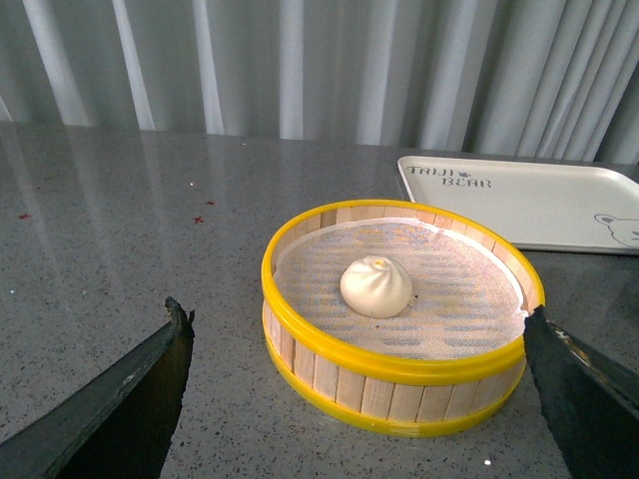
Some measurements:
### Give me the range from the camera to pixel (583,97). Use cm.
Roughly 67.7 cm from the viewpoint.

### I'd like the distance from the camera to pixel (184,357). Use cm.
Close to 9.2 cm.

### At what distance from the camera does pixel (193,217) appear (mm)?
Close to 497 mm.

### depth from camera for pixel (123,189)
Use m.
0.557 m from the camera.

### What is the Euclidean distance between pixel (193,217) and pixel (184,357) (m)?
roughly 0.428 m

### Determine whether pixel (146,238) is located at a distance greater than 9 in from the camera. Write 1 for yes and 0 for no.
1

